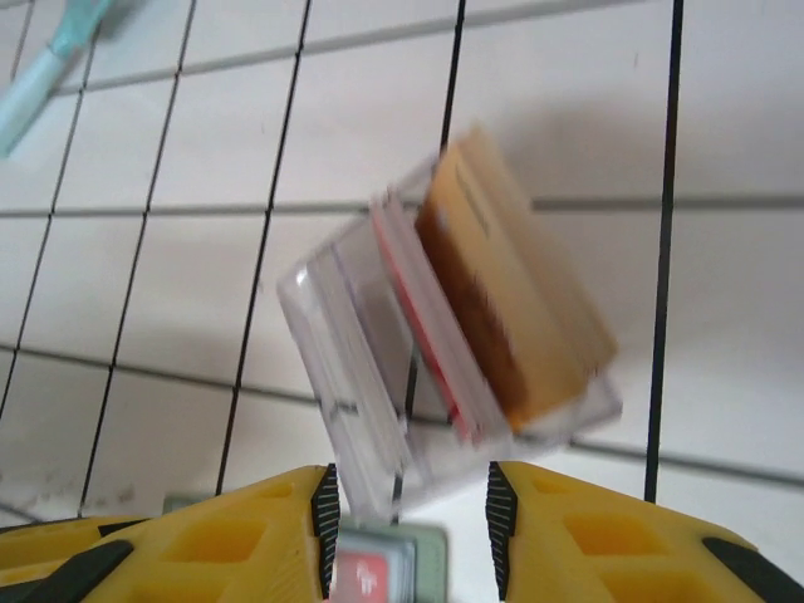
- the red card at 361,572 forward separation from fingertips along the gripper's axis: 69 mm
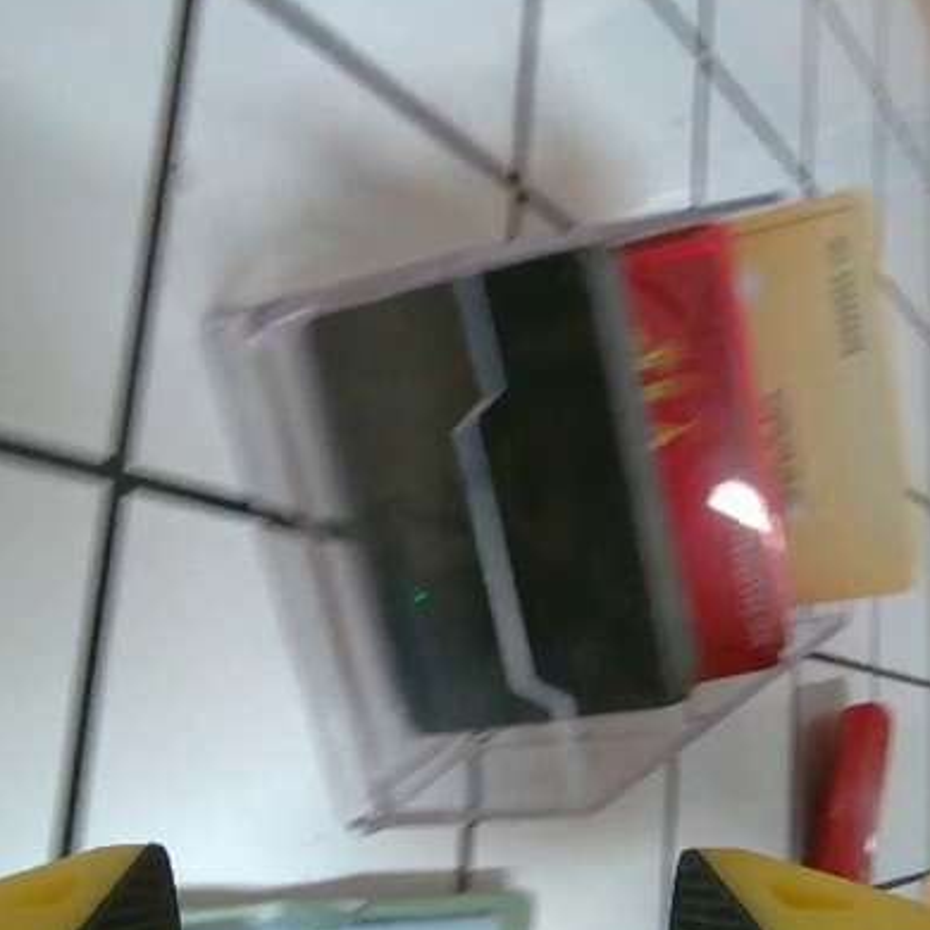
- the box at 826,380 forward separation from fingertips along the gripper's axis: 133 mm
